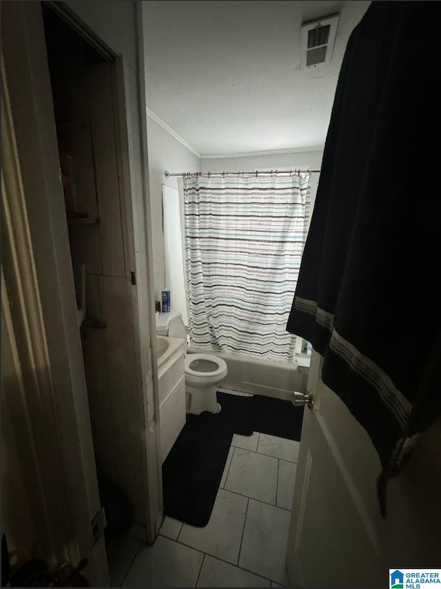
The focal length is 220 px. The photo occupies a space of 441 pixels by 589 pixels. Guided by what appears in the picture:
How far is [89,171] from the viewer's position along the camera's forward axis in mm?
798

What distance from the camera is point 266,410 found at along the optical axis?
2062mm

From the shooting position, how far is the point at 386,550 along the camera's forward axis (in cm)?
43

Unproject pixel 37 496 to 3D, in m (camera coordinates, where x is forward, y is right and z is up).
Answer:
(0.50, -0.41, -0.45)

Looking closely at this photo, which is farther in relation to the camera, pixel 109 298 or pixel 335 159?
pixel 109 298

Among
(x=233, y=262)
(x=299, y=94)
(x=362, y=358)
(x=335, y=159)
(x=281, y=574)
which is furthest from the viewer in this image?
(x=233, y=262)

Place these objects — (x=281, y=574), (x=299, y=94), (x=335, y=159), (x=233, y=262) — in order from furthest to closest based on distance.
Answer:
(x=233, y=262)
(x=281, y=574)
(x=299, y=94)
(x=335, y=159)

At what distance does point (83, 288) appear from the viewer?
0.90 meters

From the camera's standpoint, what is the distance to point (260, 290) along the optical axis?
2.02 meters

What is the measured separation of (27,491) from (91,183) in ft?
2.92

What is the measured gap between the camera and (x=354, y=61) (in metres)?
0.42

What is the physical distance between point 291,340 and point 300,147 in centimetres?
178

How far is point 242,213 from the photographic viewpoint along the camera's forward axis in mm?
1926

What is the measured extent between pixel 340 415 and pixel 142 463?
93cm

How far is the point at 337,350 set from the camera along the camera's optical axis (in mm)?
463

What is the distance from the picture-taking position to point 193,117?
1395mm

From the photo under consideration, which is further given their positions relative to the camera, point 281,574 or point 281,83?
point 281,574

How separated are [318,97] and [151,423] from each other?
1.42 meters

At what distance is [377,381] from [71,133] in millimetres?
1160

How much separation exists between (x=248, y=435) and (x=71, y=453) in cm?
159

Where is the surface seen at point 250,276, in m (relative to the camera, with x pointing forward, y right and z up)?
(2.02, 0.27, 0.16)

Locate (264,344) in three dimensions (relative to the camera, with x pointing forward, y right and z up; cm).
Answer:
(216, 42, -48)

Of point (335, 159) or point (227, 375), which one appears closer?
point (335, 159)
